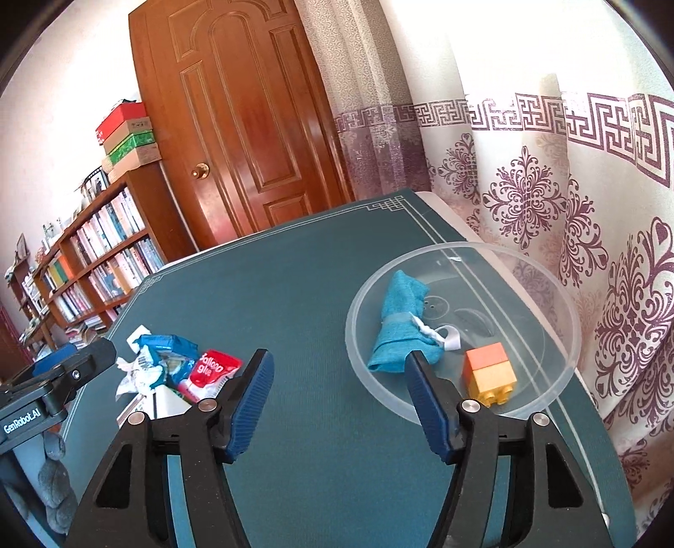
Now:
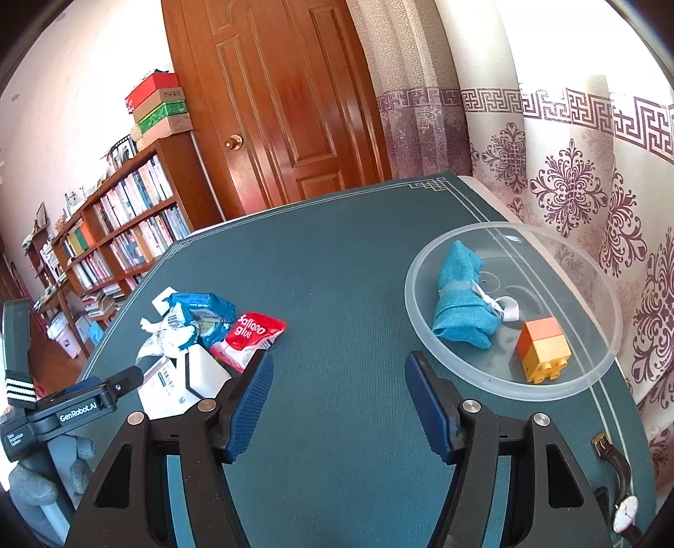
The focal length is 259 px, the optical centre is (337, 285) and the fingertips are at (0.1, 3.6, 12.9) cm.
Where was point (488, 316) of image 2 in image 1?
[426, 348]
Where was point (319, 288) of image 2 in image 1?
[276, 321]
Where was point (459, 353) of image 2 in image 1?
[400, 385]
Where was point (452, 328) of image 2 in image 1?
[387, 363]
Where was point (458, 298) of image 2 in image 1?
[394, 333]
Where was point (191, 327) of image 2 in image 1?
[159, 367]
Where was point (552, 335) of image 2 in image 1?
[495, 362]
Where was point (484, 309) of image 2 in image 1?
[421, 341]
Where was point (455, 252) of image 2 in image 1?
[396, 282]
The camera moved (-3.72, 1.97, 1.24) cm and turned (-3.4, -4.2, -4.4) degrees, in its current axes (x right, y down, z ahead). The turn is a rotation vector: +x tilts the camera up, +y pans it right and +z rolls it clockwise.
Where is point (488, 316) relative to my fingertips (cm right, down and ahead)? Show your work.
In image 1: (426, 348)
Lens distortion: too large to triangulate
Estimated depth ≈ 17.5 cm
Right of the camera ≈ 11.6 cm
Down from the camera ≈ 2.4 cm
Offset = (right, down, depth) − fingertips = (11.6, 2.4, 17.5) − (0.1, 3.6, 12.9) = (11.5, -1.2, 4.6) cm
Between the fingers? no
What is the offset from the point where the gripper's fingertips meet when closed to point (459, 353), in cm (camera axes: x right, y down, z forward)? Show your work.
In image 1: (400, 385)
Lens distortion: too large to triangulate
Estimated depth ≈ 19.6 cm
Right of the camera ≈ 10.3 cm
Down from the camera ≈ 5.7 cm
Offset = (right, down, depth) − fingertips = (10.3, 5.7, 19.6) − (0.1, 3.6, 12.9) = (10.2, 2.1, 6.7) cm
Between the fingers? no
